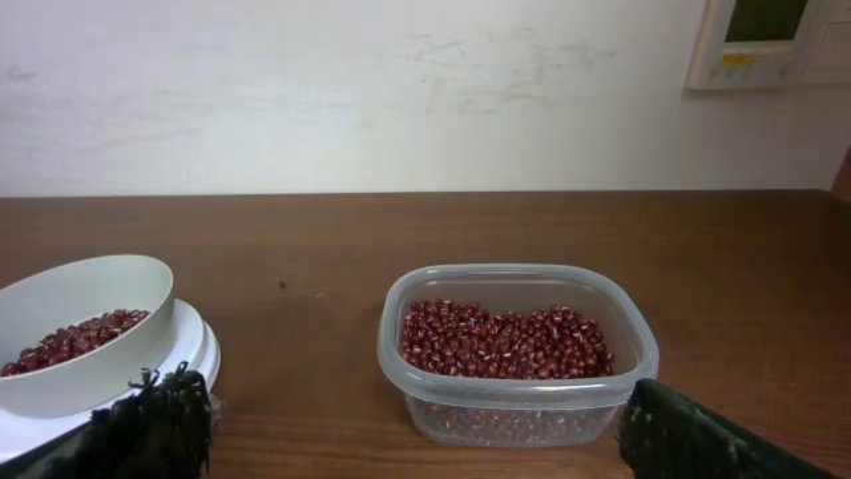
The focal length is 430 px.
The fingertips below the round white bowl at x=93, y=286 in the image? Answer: yes
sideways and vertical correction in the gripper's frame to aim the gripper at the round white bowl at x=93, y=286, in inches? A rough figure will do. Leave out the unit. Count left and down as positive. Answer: +10, +4
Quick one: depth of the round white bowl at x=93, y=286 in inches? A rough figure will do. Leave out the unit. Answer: 12
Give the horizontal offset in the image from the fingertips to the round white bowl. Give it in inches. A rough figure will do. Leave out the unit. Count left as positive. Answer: +10
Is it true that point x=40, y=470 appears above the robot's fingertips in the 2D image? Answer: no
